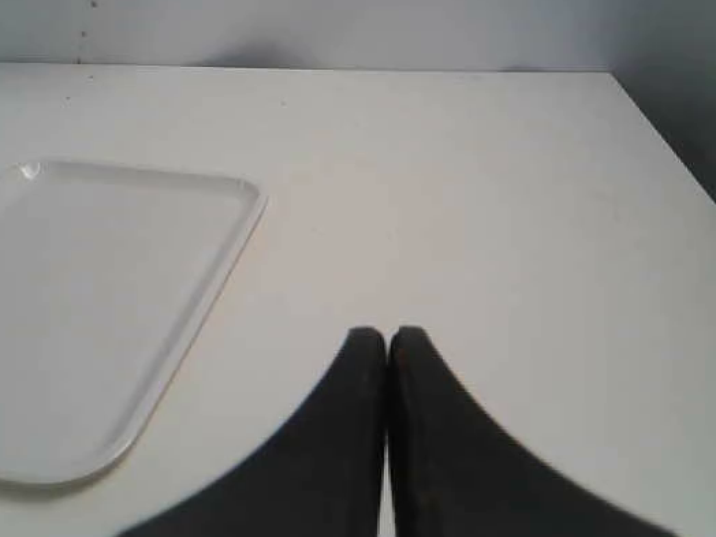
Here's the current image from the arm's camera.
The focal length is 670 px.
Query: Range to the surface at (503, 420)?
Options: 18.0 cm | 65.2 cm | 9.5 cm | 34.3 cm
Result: 34.3 cm
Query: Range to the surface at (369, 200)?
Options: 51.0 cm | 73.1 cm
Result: 51.0 cm
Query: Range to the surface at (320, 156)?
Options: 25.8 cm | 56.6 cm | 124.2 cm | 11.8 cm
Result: 56.6 cm
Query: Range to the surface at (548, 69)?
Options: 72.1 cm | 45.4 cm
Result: 72.1 cm
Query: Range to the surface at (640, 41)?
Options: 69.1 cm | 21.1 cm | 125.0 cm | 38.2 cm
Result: 69.1 cm
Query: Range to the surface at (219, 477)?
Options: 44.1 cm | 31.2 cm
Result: 31.2 cm
